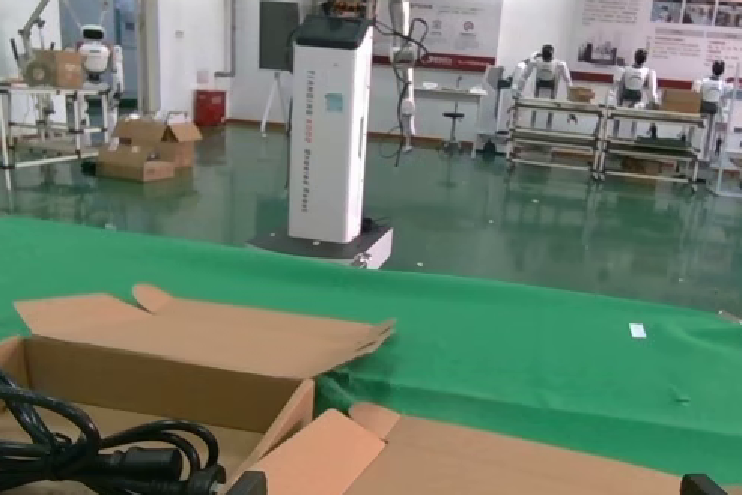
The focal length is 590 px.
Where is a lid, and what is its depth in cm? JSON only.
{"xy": [200, 333], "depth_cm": 59.7}
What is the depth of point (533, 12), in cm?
634.7
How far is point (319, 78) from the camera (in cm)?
247.4
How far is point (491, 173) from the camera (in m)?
5.773
